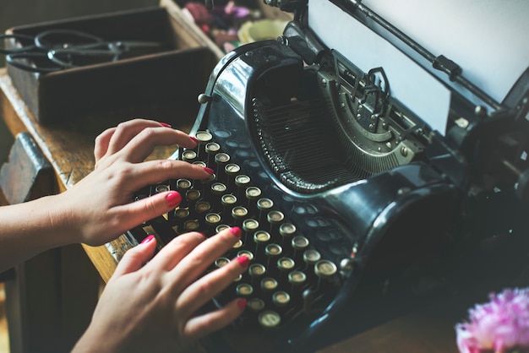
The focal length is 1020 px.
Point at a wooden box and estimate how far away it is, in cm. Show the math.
Pixel: (120, 78)
Edges: (15, 86), (216, 59)
Size in the image = sqrt((216 - 15)**2 + (86 - 59)**2) = 203 px
Physical size ~ 26.6 cm
Depth = focal length * physical size / size in the image = 1020 * 26.6 / 203 = 133.7 cm
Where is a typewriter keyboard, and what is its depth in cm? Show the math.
Pixel: (260, 241)
Edges: (179, 151), (314, 308)
Size in the image = sqrt((314 - 179)**2 + (308 - 151)**2) = 207 px
Physical size ~ 20.2 cm
Depth = focal length * physical size / size in the image = 1020 * 20.2 / 207 = 99.5 cm
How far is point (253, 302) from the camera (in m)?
0.937
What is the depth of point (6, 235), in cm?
102.0
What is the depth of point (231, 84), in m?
1.085
